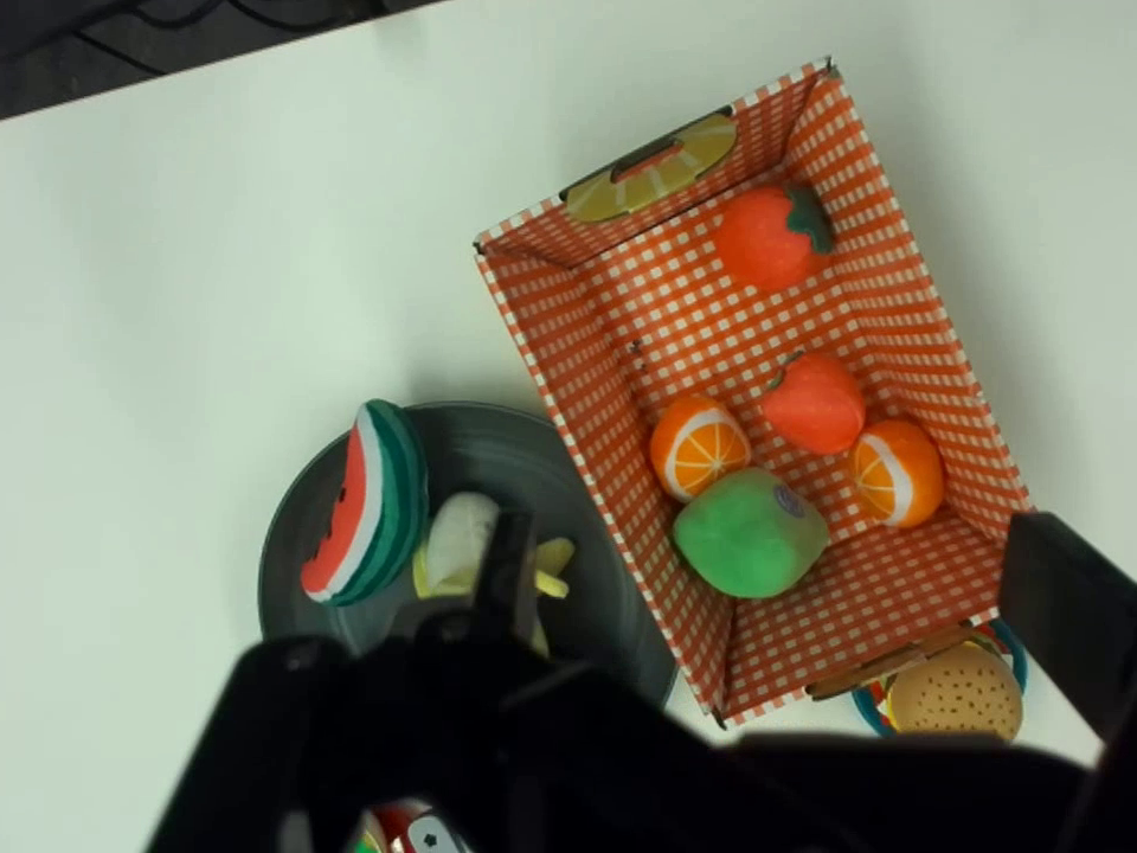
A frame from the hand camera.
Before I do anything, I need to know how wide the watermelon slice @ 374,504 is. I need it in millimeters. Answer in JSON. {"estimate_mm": 49}
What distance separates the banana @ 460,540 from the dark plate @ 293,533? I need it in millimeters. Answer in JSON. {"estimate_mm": 115}
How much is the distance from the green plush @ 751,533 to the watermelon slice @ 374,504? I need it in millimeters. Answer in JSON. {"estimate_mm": 195}
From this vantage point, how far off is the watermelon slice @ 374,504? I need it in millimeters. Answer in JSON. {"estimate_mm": 456}
